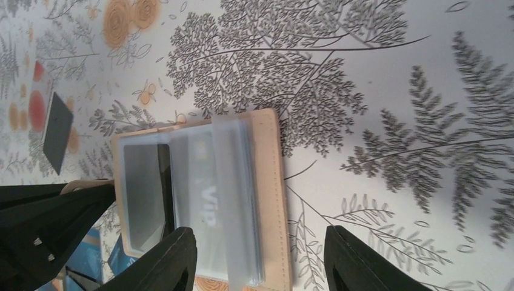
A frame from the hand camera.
Where does the black card sit laterally compared with the fingertips (cm)? Format: JSON Positive means right.
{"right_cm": -23.6}
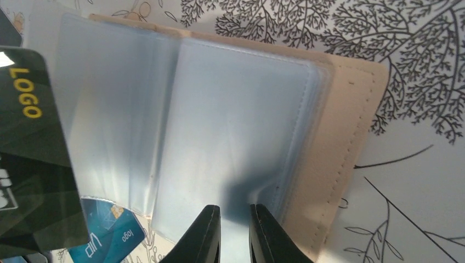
Where does the black card at (43, 221) sit laterally compared with the fingertips (cm)? Format: JSON Use signs: + is right.
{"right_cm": -7.6}
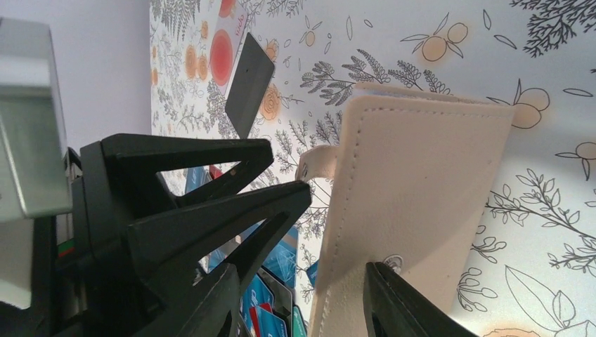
Where does the black card at (255, 69) sit laterally compared with the fingertips (cm)? Format: JSON Positive means right.
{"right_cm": -4.4}
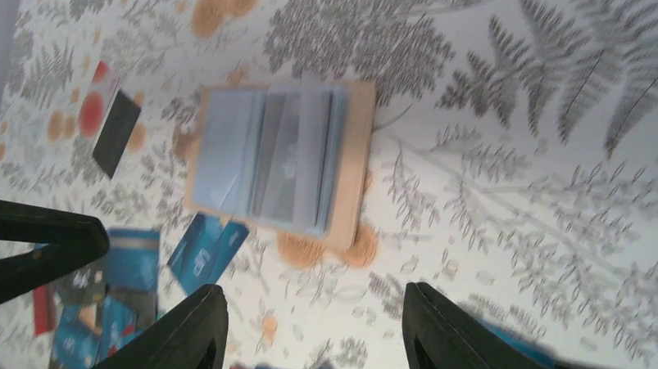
Where does the black card at (123, 114) sit laterally compared with the fingertips (cm)? Format: JSON Count right as positive.
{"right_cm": -20.9}
